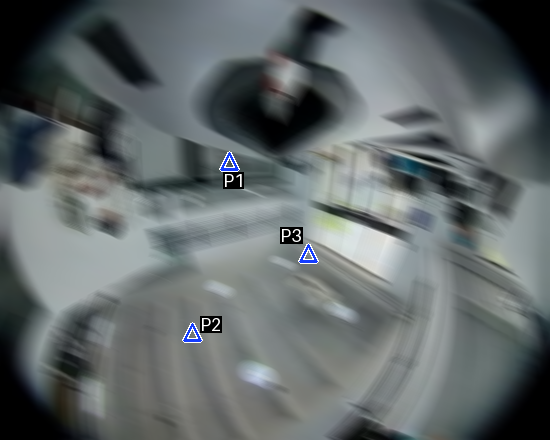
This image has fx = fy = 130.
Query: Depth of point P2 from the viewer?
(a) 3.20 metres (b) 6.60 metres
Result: (a)
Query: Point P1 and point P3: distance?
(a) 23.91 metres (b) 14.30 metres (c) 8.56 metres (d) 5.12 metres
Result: (d)
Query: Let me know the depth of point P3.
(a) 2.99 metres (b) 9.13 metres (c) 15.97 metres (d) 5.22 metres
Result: (d)
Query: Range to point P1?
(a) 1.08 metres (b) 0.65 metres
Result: (b)
